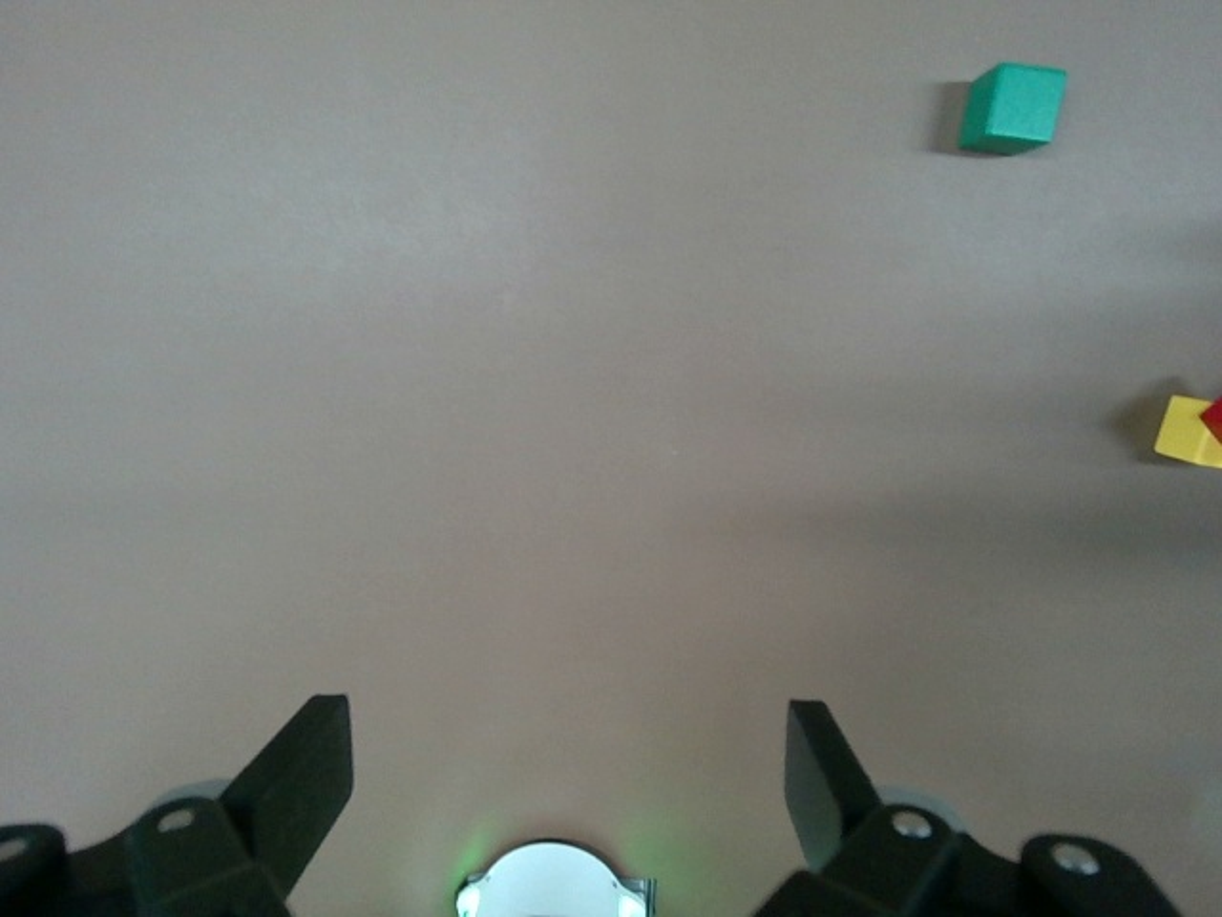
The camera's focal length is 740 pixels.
> Please work out how wide the green cube at (1014, 107) is.
67 mm
